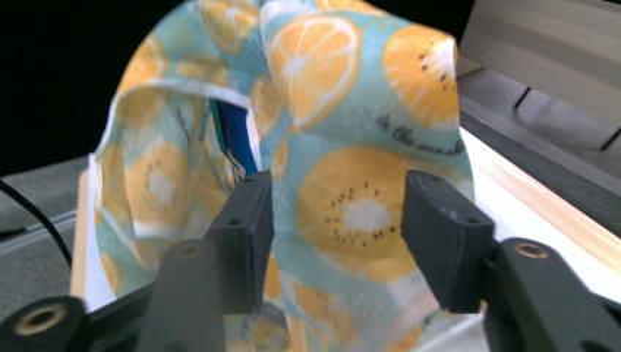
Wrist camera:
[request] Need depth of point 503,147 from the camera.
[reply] Roughly 1466 millimeters from the viewpoint.
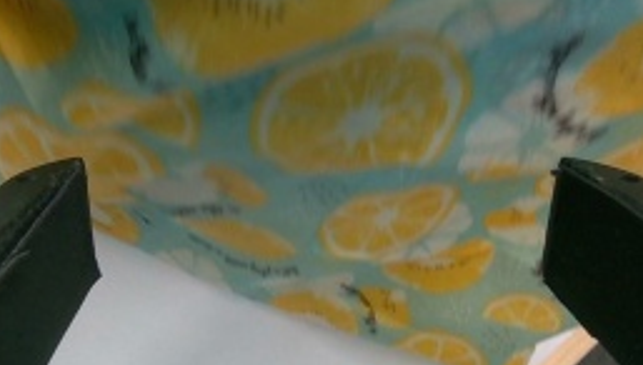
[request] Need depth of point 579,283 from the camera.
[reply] Roughly 95 millimeters from the viewpoint.
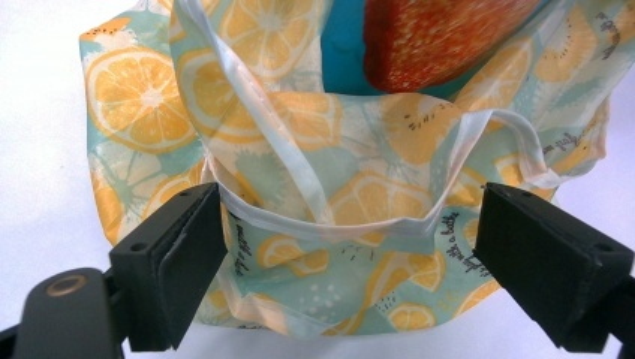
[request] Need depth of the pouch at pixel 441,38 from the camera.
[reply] Roughly 108 millimeters from the viewpoint.
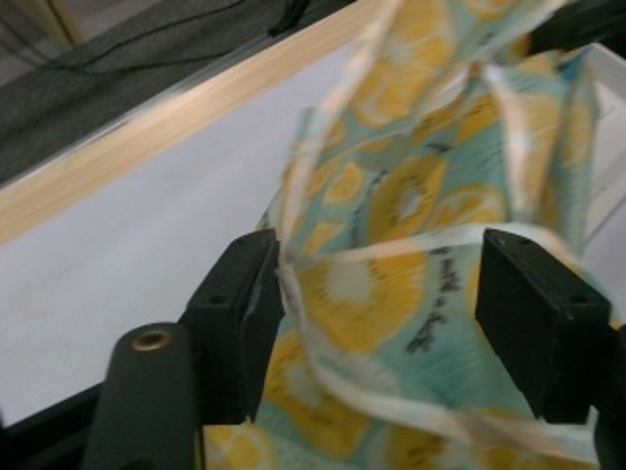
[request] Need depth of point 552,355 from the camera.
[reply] Roughly 69 millimeters from the viewpoint.
